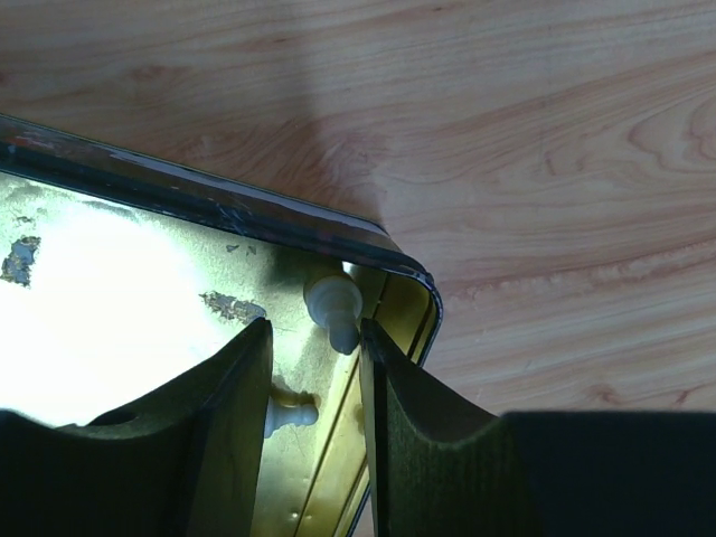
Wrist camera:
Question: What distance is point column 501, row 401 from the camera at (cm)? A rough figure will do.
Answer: 21

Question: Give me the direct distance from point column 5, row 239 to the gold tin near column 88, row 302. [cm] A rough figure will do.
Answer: 3

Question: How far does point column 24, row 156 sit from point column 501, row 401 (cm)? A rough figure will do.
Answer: 19

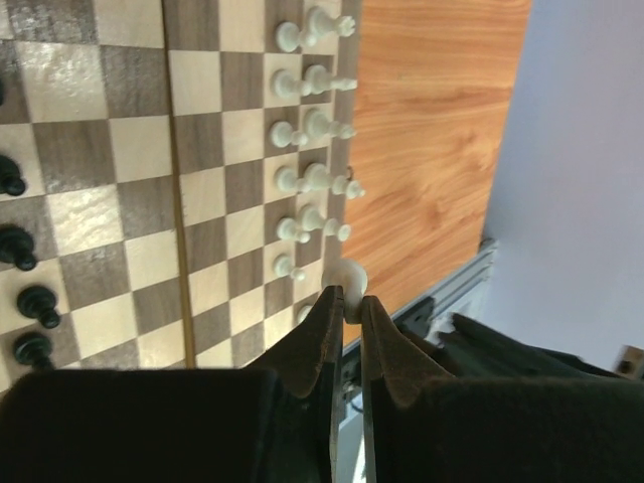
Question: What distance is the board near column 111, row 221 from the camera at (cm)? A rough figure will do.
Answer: 22

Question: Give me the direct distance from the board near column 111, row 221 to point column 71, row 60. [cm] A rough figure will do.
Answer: 7

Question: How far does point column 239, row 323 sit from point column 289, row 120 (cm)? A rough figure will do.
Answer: 14

